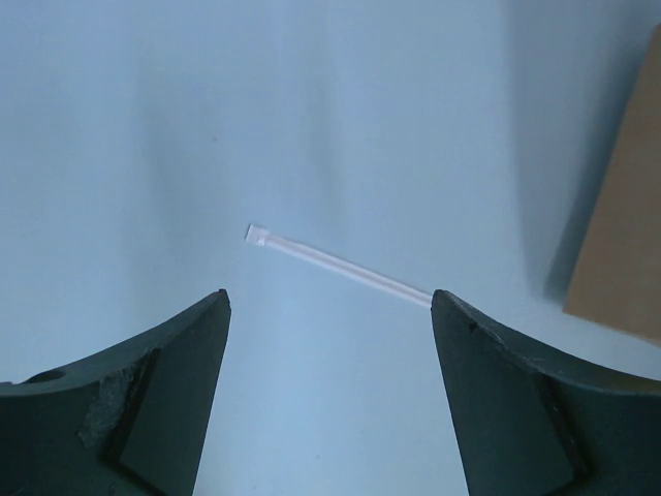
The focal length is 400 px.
checking depth order, the spot at pixel (559, 468) or the spot at pixel (526, 274) nearer the camera?
(a) the spot at pixel (559, 468) (b) the spot at pixel (526, 274)
Answer:
a
Depth of the spot at pixel (432, 187) from the viewer?
(a) 0.571 m (b) 0.346 m
Answer:
b
How far back from the lens is the spot at pixel (2, 212)?
(a) 1.949 m (b) 1.042 m (c) 0.298 m (d) 0.557 m
Answer:
c
From the camera's viewpoint, is the spot at pixel (9, 56) closer in than the spot at pixel (621, 42)?
(a) Yes (b) No
Answer:
a
From this vantage point, how far off is the spot at pixel (211, 417)?
(a) 0.178 m (b) 0.330 m (c) 0.612 m
Answer:
b
What's the as-the-crow-flies distance from the spot at pixel (211, 417) to the spot at pixel (559, 468)?
(a) 0.191 m (b) 0.314 m
Answer:
b
Estimate how far the spot at pixel (526, 274) lies from the spot at pixel (2, 212) in the physical scene.
(a) 0.616 m (b) 0.431 m
Answer:
b
distance from the spot at pixel (621, 42) to the spot at pixel (9, 56)?
(a) 0.756 m (b) 0.509 m
Answer:
b
